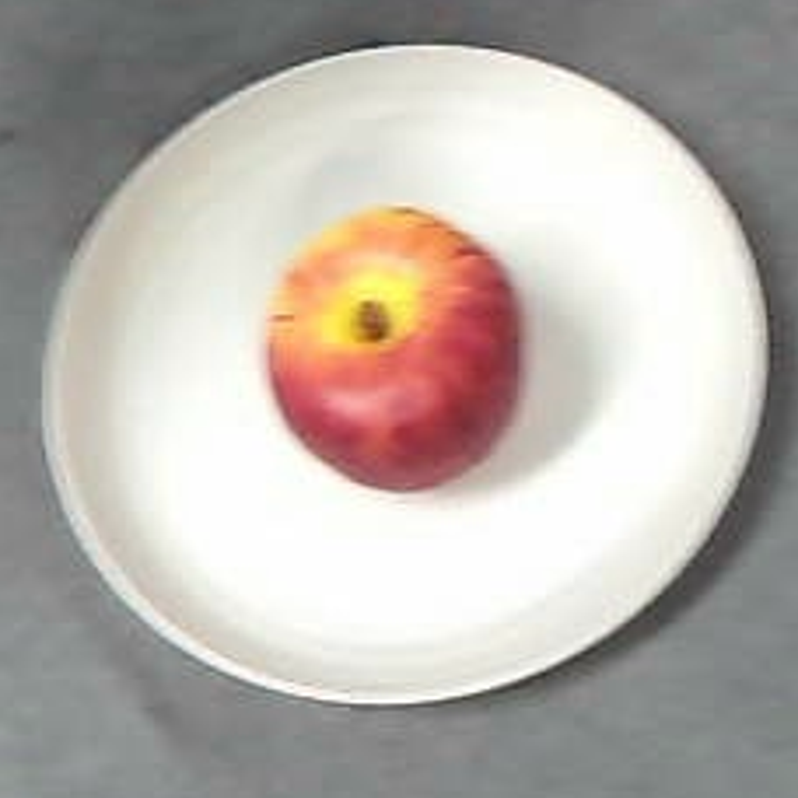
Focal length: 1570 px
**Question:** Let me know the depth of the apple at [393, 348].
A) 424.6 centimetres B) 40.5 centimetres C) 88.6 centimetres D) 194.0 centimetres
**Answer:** B

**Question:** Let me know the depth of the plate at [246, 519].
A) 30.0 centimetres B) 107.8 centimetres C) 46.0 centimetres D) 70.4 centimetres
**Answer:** C

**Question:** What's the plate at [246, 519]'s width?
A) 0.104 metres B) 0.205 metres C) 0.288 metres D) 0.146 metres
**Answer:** B

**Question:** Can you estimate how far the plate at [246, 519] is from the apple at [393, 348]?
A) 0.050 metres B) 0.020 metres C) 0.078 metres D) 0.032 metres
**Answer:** C

